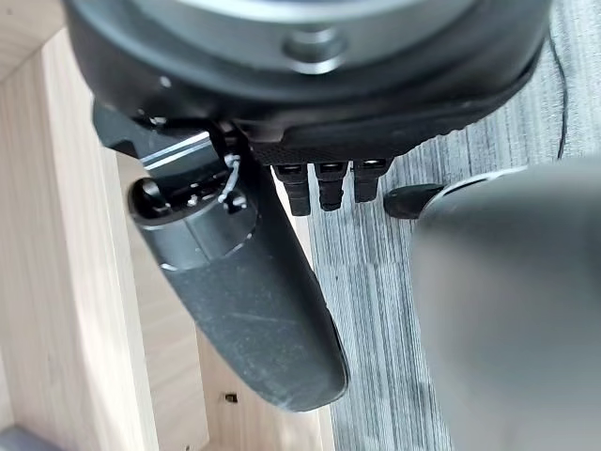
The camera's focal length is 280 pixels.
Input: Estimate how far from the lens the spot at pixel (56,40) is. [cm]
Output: The camera is 28.3 centimeters from the spot at pixel (56,40).
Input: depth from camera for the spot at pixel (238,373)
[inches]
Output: It's about 3.0 inches away.
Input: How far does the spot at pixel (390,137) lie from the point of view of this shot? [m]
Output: It's roughly 0.063 meters from the lens.
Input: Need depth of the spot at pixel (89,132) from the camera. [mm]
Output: Around 276 millimeters.
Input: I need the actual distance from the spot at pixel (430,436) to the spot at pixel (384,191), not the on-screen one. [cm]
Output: I'd say 53.5 centimeters.
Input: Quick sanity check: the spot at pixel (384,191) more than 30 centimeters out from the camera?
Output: Yes.
